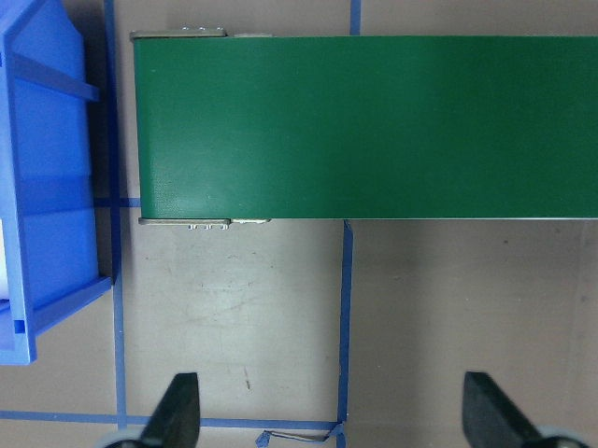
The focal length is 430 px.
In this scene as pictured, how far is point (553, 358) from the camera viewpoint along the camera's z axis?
0.455 metres

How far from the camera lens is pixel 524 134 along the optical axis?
14.17 inches

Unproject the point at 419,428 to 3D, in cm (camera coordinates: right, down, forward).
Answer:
(12.7, 21.9, 46.7)

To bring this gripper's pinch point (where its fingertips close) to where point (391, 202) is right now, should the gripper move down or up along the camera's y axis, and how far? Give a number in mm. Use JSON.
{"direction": "up", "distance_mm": 78}

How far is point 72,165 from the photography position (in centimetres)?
40.0

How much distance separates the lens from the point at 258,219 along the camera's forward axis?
0.372 metres

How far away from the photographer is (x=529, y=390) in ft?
1.508

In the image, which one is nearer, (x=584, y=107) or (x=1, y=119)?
(x=1, y=119)

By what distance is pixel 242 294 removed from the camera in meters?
0.453

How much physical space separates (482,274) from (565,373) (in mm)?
142

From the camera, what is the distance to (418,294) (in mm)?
449

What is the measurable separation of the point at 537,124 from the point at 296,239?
9.43 inches

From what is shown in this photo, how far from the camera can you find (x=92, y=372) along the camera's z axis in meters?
0.467

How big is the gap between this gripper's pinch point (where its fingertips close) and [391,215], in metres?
0.228

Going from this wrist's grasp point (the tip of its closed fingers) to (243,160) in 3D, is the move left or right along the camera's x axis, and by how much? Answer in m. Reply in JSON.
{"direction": "left", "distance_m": 0.062}

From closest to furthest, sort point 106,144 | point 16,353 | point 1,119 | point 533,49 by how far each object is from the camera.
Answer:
point 1,119 → point 16,353 → point 533,49 → point 106,144

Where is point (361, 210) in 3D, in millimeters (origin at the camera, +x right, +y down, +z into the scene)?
(51, -13, 369)

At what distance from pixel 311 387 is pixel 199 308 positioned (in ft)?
0.481

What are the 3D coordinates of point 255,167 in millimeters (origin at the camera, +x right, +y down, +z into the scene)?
(-39, -50, 368)

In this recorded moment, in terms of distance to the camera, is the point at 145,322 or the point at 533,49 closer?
the point at 533,49

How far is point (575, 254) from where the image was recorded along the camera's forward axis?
441 millimetres

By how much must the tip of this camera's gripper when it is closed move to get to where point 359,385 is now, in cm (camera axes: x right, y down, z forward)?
(4.9, 11.4, 30.2)

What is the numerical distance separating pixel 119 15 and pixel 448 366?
1.600 feet

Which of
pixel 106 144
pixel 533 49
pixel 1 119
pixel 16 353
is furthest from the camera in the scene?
pixel 106 144

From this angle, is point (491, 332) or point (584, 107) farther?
point (491, 332)

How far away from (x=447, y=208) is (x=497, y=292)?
140 mm

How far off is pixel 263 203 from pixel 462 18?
266 millimetres
